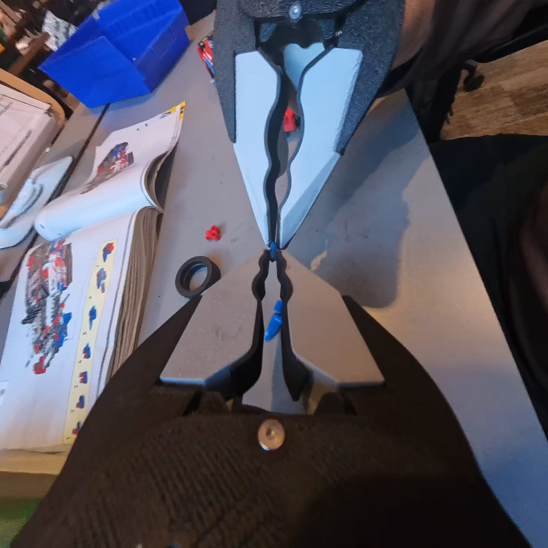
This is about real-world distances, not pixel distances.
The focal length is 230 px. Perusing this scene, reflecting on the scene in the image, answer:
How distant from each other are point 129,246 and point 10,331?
7.74 inches

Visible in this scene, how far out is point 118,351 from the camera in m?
0.209

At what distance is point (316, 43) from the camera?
0.120 meters

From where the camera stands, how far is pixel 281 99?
122 mm

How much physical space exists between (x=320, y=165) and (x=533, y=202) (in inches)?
10.22

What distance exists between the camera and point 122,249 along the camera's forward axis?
243 mm

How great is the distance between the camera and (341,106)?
0.111 meters

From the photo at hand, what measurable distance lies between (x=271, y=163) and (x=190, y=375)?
11.5 centimetres

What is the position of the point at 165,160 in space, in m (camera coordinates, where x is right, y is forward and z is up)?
(-0.166, 0.354, 0.174)

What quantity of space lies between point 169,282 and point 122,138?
1.251 ft

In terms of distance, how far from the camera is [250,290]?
98 mm

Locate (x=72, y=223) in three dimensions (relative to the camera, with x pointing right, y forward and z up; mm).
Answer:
(-274, 314, 69)

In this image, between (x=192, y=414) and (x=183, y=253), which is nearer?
(x=192, y=414)

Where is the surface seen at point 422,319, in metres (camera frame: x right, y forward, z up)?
(0.097, 0.150, -0.030)

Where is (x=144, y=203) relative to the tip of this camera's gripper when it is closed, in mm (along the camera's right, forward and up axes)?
(-161, 134, 73)

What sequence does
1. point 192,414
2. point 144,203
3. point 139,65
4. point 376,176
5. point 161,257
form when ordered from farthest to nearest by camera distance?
point 139,65 → point 144,203 → point 161,257 → point 376,176 → point 192,414

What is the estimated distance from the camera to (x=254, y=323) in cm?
8.2

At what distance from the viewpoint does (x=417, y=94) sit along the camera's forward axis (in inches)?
27.46

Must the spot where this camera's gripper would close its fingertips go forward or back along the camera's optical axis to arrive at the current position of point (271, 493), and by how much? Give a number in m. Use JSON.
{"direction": "back", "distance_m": 0.110}

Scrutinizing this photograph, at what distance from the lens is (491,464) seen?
0.114 meters

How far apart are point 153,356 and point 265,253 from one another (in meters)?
0.074

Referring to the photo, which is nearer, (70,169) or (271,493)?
(271,493)

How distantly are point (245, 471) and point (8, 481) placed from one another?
0.325 metres

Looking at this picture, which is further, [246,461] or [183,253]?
[183,253]

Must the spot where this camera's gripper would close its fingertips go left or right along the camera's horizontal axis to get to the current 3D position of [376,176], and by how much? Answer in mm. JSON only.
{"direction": "right", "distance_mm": 93}

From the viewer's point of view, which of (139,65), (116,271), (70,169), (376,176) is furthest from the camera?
(70,169)

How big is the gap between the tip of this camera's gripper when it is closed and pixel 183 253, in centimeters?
14.4
